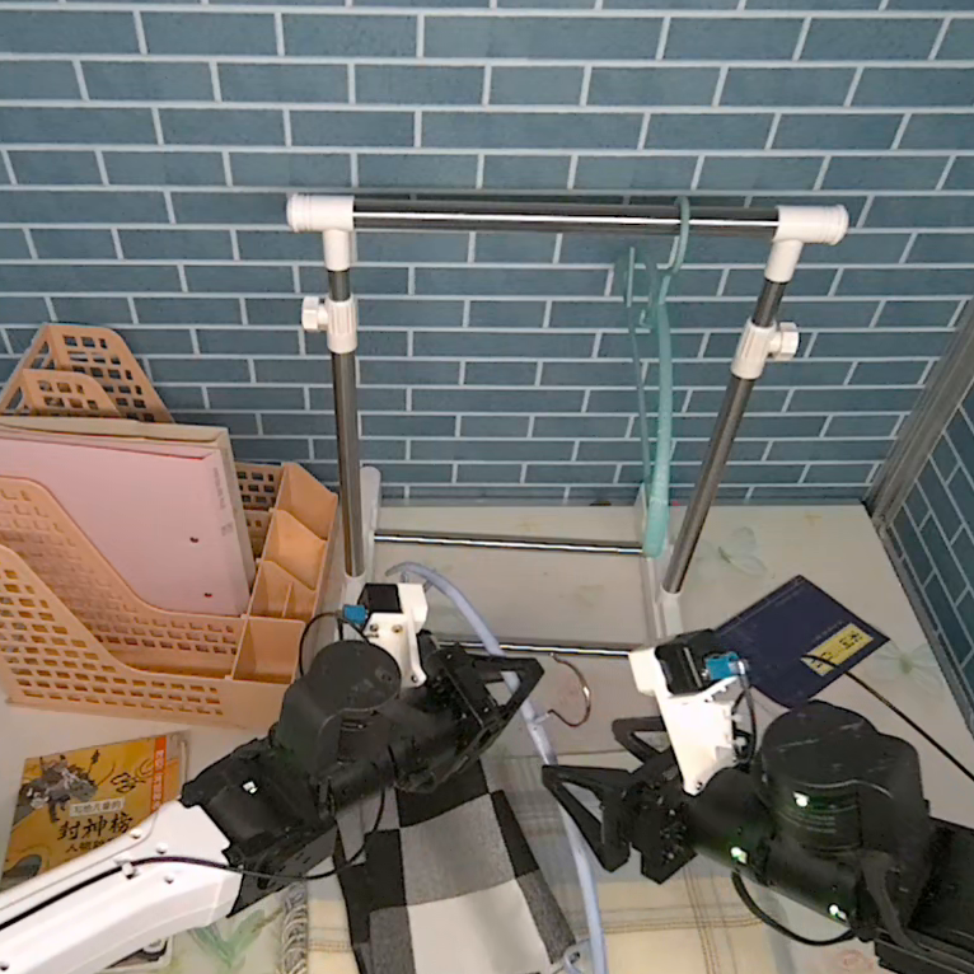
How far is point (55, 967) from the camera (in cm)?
47.0
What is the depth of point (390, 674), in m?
0.567
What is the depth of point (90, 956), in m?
0.487
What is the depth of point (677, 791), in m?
0.557
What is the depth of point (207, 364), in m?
1.099
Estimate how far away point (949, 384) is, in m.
1.100
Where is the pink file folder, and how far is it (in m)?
(165, 527), 0.923 m
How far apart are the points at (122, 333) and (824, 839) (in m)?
0.877
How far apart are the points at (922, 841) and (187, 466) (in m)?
0.641
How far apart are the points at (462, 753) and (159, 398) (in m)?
0.645
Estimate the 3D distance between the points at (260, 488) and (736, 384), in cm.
59.2
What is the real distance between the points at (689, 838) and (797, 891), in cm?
6.9
